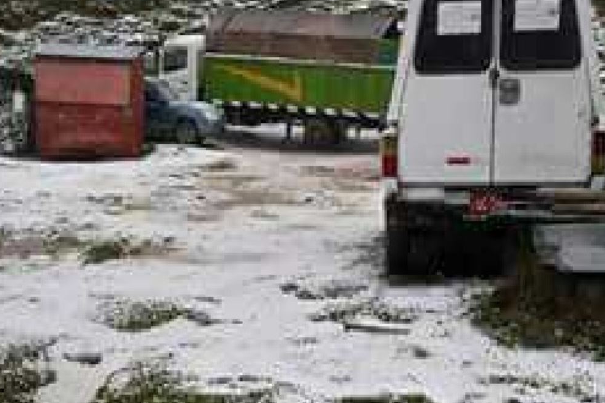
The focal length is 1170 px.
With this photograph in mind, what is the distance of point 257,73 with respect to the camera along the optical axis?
28.3m

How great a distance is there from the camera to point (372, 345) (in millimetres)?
6645

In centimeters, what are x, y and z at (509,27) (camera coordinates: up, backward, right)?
(124, -847, 147)

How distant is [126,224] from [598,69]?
584cm

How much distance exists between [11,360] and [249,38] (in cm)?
2238

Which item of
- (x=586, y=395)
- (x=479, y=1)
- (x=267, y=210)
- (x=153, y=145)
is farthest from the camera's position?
(x=153, y=145)

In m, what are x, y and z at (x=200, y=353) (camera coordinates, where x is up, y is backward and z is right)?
(-0.88, -6.69, -0.59)

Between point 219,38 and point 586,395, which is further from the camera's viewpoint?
point 219,38

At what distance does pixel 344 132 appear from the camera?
92.1 feet

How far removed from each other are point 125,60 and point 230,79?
698 cm

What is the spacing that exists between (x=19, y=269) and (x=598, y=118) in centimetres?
498

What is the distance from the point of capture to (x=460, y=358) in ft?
20.8

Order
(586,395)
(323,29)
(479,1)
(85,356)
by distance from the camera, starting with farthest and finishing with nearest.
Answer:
(323,29)
(479,1)
(85,356)
(586,395)

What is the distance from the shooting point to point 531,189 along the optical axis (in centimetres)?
850

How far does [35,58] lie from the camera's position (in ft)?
70.8

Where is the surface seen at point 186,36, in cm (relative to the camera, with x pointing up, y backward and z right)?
(442, -3139, -313)

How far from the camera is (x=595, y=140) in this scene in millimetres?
8489

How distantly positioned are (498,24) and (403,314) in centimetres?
230

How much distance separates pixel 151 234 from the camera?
39.1 ft

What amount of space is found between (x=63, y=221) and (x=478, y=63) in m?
6.13

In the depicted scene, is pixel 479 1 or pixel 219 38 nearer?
pixel 479 1

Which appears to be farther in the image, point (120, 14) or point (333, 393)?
point (120, 14)

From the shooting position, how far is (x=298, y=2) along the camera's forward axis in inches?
2126
